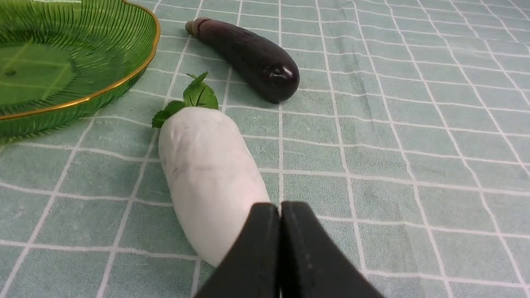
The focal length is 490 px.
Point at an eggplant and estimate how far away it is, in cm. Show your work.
Position in the image: (264, 64)
Opposite edges: (232, 67), (260, 35)
Span in pixels = sqrt((260 - 232)**2 + (67 - 35)**2) = 43 px
True span ~ 3.8 cm
Distance = focal length * true span / span in pixels = 490 * 3.8 / 43 = 43.3 cm
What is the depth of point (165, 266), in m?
0.28
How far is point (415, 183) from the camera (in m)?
0.35
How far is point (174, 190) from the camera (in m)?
0.28
